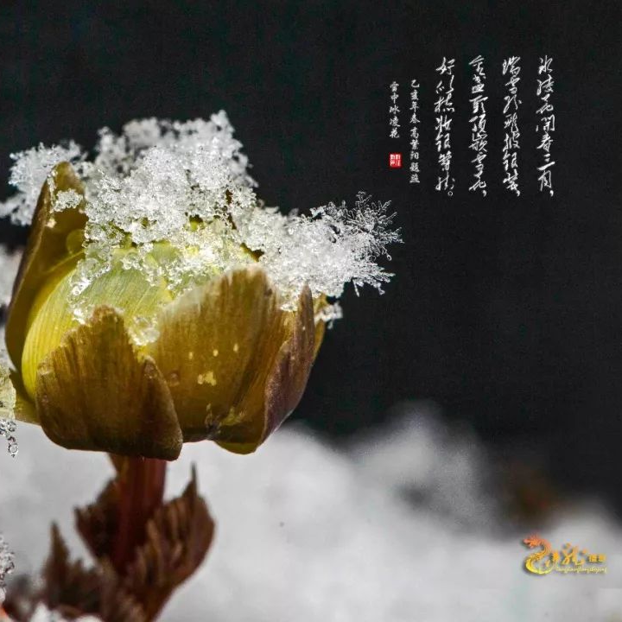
1. Tell me whether the yellow flower is closer to the camera than point (609, 535).
A. Yes
B. No
A.
2. If you measured straight from the flower petal at (42, 254) to the red stem at (136, 504) with a ruler, what would you get?
A. 68 mm
B. 23 mm
C. 39 mm
B.
3. Depth of the red stem at (136, 504) from the viewer?
A. 53 mm
B. 186 mm
C. 100 mm
D. 29 mm
C.
4. Point (429, 324) farther than point (373, 239) by?
A. 196 mm
B. 90 mm
C. 41 mm
D. 19 mm
C.
5. Estimate the real-world distance between point (373, 239) and point (429, 324).
A. 81 mm
B. 43 mm
C. 23 mm
B.
6. What distance is the flower petal at (42, 254) from the camera at?
A. 89 mm
B. 42 mm
A.
7. Report the point-to-point distance between point (441, 532) and the yellow flower at (151, 344).
A. 45 mm
B. 68 mm
B.
8. Range to point (441, 532)?
A. 137 mm
B. 70 mm
A.
